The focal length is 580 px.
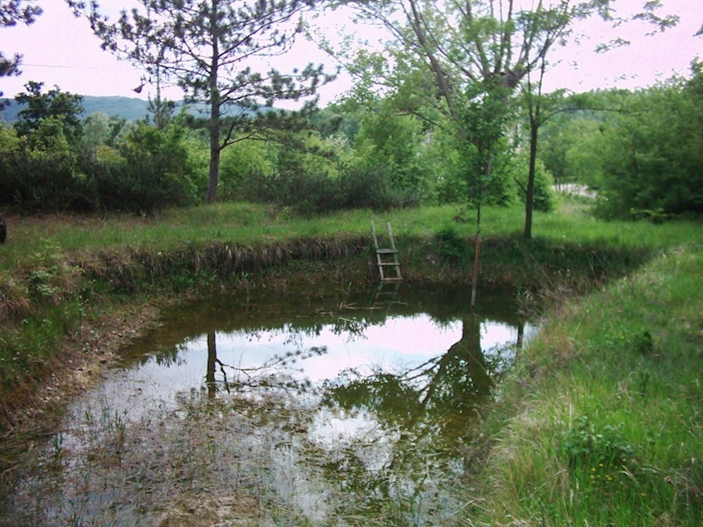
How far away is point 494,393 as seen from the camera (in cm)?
714

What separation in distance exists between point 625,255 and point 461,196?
3.96 metres

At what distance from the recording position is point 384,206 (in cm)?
1716

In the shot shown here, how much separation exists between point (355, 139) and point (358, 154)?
4.55 ft

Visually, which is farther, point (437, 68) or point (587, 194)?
point (587, 194)

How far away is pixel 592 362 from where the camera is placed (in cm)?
577

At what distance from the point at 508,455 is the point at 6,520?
3652mm

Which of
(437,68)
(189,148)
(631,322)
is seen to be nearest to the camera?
(631,322)

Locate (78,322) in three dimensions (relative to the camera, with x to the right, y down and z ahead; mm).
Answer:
(-3756, 817, 7961)

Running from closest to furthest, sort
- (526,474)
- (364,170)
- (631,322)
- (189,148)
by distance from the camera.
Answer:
(526,474) → (631,322) → (364,170) → (189,148)

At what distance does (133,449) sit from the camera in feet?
17.4

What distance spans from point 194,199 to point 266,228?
344 centimetres

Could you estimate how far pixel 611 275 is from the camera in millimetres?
12164

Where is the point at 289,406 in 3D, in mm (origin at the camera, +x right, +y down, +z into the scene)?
(-710, 1638, 6652)

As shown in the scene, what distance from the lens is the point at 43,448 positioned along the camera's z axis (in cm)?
525

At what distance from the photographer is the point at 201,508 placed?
439 cm

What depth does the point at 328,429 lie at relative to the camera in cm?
605

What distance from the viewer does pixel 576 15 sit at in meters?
12.5

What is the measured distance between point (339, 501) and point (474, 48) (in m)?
12.6

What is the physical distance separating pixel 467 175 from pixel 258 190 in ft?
24.7

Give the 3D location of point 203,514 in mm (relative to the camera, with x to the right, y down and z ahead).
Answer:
(-1098, 1868, 4301)

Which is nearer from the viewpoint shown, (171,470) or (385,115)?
(171,470)

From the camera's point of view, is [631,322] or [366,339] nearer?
[631,322]
